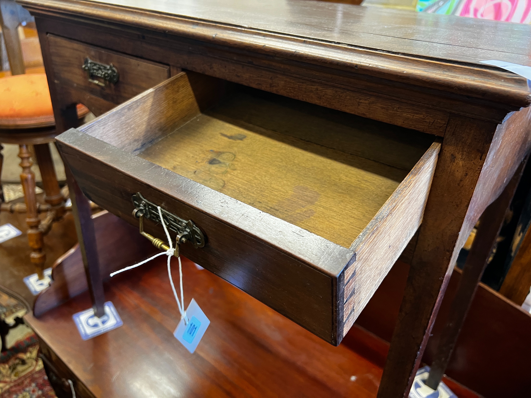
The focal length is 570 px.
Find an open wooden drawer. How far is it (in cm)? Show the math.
Location: (264, 189)
Edge pixels: (59, 136), (410, 236)
Span in the image = √((410 − 59)² + (236 − 136)²) = 365 px
Actual span ≈ 30.8 cm
Distance from the camera = focal length × actual span / span in the image = 570 × 30.8 / 365 = 48.1 cm
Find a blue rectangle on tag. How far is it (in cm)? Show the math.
Location: (192, 327)
Edge pixels: (186, 348), (198, 305)
Span in the image = √((198 − 186)² + (348 − 305)²) = 45 px
Actual span ≈ 4.3 cm
Distance from the camera = focal length × actual span / span in the image = 570 × 4.3 / 45 = 54.5 cm
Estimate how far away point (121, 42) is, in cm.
60.8
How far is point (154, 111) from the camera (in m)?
0.559
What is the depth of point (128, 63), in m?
0.612
